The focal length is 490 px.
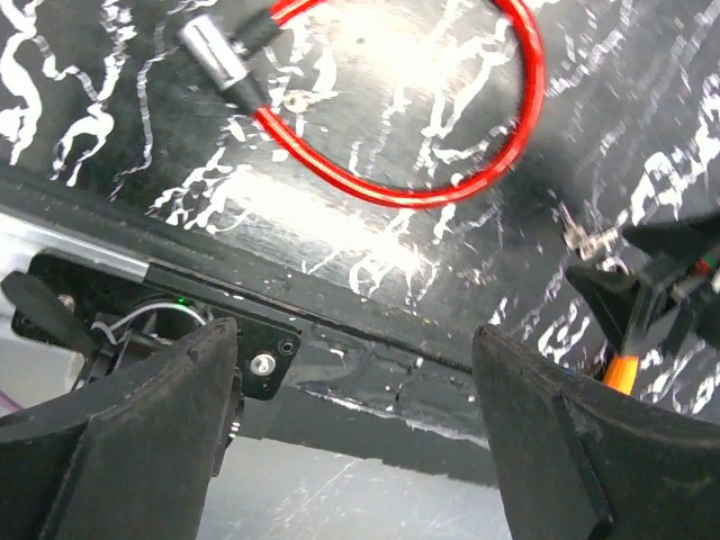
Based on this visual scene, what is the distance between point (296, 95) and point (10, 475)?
30.7 cm

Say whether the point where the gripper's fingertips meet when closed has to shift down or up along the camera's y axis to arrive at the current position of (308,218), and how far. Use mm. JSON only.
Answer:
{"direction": "up", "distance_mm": 57}

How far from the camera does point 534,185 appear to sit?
39.7cm

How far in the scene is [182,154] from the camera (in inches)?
12.79

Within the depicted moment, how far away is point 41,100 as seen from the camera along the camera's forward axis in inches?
11.55

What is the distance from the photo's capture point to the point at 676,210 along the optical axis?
0.444m

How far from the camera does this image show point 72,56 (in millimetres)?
289

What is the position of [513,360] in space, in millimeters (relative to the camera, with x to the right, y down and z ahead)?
(35, 21, 111)

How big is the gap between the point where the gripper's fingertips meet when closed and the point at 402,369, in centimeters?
30.5

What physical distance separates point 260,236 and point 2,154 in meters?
0.167

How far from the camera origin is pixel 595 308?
14.55 inches

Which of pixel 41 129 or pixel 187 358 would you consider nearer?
pixel 187 358

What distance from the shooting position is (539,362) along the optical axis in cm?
10.6

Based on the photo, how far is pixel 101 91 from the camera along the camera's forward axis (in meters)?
0.299

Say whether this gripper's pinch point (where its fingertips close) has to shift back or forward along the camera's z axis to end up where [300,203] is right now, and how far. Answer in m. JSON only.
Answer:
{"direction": "forward", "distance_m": 0.208}

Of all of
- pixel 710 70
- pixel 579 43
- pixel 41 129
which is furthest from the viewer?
pixel 710 70

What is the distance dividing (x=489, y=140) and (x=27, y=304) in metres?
0.344

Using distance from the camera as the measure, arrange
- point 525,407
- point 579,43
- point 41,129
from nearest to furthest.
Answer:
point 525,407 → point 41,129 → point 579,43

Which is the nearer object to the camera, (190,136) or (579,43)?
(190,136)

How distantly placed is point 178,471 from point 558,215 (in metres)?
0.385

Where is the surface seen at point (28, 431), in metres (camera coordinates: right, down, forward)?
(-0.045, 0.022, 0.066)

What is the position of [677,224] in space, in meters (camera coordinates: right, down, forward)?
(0.227, -0.033, 0.345)

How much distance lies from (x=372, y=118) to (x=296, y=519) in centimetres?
38.6

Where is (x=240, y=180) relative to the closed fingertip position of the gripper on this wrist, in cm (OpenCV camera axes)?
(-8.1, -8.2, 19.1)

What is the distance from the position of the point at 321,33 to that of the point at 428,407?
1.105 ft

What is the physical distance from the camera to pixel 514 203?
40.0 cm
